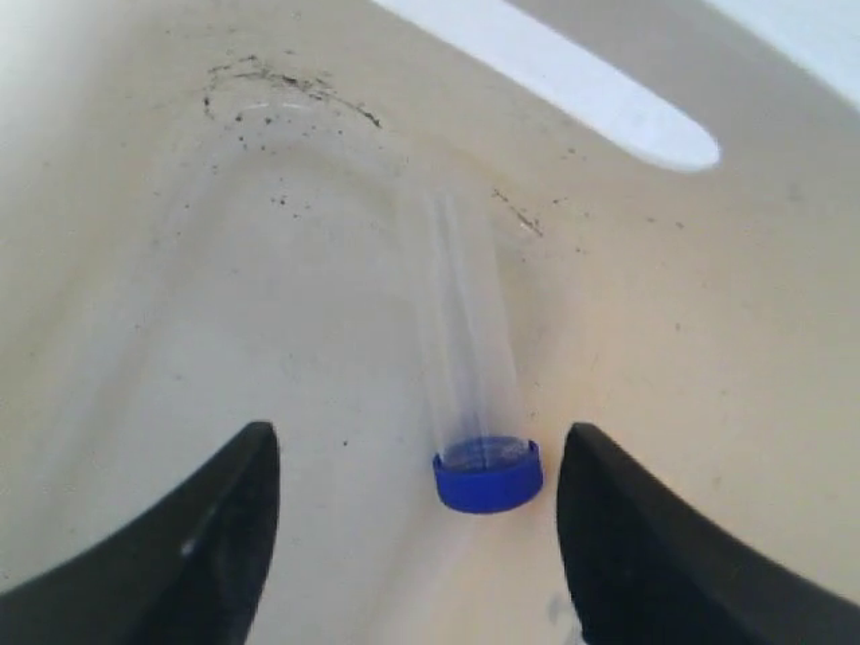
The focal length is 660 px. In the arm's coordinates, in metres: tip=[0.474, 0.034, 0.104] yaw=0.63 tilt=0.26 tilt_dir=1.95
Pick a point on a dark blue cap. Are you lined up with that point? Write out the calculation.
Dark blue cap: pixel (489, 475)
Going straight down, the gripper lands at: (400, 360)
Gap right in the picture ≈ 0.026 m
Gap up in the picture ≈ -0.030 m
Picture right, in the arm's axes = (cos(yaw), sin(yaw)) = (cos(0.63), sin(0.63)) = (0.808, 0.589)
Picture up, in the arm's axes = (-sin(yaw), cos(yaw)) = (-0.589, 0.808)
Move = gap right * picture right + gap up * picture up = 0.026 * (0.808, 0.589) + (-0.030) * (-0.589, 0.808) = (0.039, -0.009) m
Target = tip + move = (0.474, 0.034) + (0.039, -0.009) = (0.513, 0.025) m
Distance to move = sqrt(0.039^2 + (-0.009)^2) = 0.040 m
Lined up (within 0.02 m)? 0.040 >= 0.02, so no
